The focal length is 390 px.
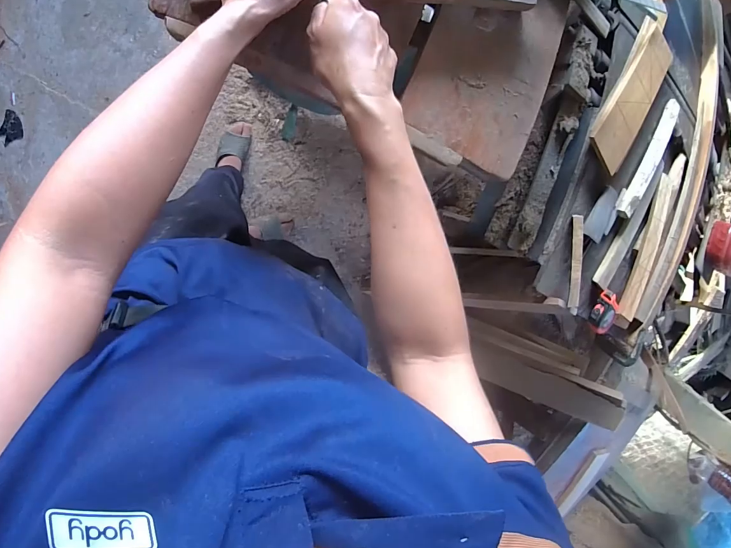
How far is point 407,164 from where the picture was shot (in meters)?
0.290

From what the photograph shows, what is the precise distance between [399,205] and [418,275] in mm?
54

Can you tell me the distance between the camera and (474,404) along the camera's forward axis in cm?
27.4

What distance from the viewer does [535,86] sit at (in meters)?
0.426

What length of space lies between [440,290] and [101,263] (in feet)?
0.752

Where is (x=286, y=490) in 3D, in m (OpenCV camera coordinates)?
(-0.027, 0.088, 0.138)

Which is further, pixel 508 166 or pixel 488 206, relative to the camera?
pixel 488 206

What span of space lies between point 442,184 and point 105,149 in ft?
3.989

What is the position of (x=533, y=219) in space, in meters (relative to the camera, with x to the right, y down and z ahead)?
(0.285, -0.083, 0.613)

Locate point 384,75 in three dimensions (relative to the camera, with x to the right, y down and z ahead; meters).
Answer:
(0.020, -0.155, 0.283)

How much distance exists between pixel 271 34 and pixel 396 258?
26.7 centimetres

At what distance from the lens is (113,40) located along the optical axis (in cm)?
89.1

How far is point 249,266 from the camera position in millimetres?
360

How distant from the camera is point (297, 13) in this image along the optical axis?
0.351 meters

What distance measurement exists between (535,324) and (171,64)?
5.670 feet

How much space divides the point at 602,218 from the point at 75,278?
0.687 meters

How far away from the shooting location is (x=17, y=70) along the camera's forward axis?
0.783m

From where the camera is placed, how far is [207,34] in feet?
0.685

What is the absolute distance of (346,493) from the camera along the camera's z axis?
0.484 ft
